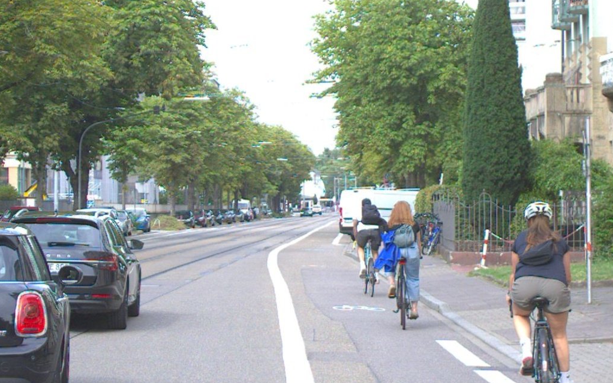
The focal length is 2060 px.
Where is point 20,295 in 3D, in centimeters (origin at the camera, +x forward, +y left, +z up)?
(1351, 189, -68)

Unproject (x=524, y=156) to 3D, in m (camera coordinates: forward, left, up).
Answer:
(48.95, -5.16, 0.81)

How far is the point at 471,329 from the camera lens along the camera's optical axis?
27.5 m

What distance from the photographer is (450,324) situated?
28.4m

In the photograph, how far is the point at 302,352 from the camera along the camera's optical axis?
73.4ft

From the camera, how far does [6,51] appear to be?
2672 inches

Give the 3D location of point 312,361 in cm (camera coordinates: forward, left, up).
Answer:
(2096, -6, -172)

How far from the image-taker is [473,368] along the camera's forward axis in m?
20.9

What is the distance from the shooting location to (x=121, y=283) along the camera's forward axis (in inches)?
950

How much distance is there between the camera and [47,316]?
539 inches

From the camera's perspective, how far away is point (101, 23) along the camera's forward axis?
67.5 m

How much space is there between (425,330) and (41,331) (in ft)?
44.8

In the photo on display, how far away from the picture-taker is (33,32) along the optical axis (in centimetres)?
6794
